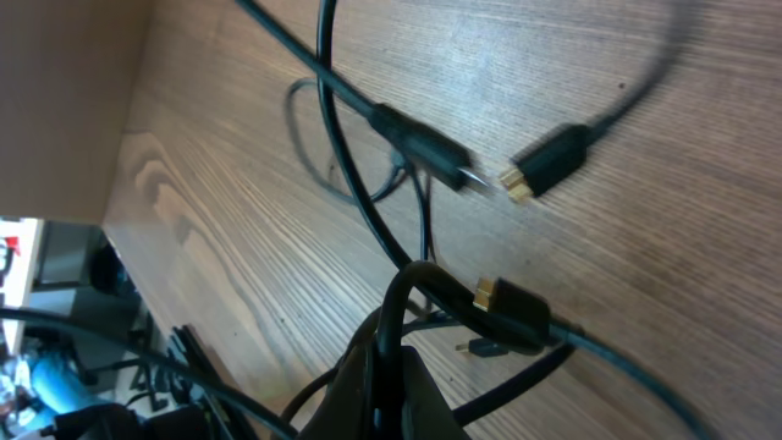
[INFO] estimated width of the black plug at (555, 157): 28 mm.
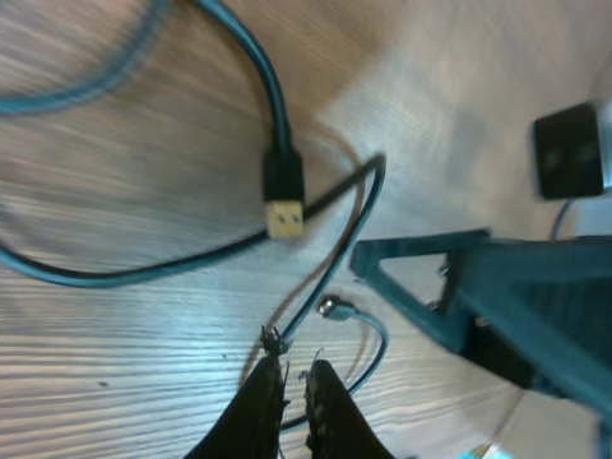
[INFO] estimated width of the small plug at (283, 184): 19 mm.
